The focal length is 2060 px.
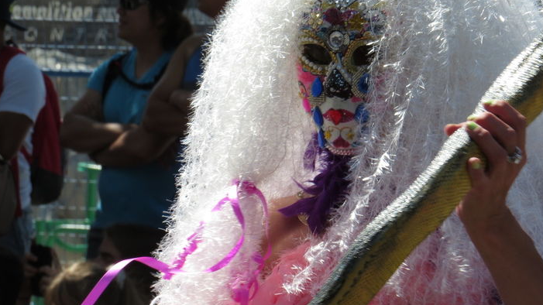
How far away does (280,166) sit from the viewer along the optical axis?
3890mm

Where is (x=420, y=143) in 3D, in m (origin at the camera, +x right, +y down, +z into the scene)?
(0.24, -0.01, 3.29)

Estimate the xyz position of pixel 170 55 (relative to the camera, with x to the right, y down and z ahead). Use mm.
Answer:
(-387, -373, 7900)

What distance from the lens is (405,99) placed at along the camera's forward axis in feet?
10.9

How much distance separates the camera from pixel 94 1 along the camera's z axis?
9743 millimetres

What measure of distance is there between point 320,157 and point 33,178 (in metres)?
5.07

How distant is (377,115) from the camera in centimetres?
342

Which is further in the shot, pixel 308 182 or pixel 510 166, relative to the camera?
pixel 308 182

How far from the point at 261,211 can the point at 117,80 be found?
431 centimetres

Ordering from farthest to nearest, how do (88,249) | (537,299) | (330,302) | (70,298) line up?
1. (88,249)
2. (70,298)
3. (537,299)
4. (330,302)

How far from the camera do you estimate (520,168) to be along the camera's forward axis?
112 inches

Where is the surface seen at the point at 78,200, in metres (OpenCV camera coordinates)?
(-0.99, 0.24, 10.56)

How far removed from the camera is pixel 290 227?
3.82m

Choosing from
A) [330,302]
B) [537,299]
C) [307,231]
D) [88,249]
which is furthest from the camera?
[88,249]

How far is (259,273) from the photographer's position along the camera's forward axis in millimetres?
3719

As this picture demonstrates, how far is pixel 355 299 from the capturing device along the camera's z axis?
2.59m

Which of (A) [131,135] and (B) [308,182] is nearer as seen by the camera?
(B) [308,182]

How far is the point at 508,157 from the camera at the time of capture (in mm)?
2783

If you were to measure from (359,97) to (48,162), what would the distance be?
5327 millimetres

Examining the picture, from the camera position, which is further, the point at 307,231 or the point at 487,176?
the point at 307,231

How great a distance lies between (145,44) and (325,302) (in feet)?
17.9

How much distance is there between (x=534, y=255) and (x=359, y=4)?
2.14 feet

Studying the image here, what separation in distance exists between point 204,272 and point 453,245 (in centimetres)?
64
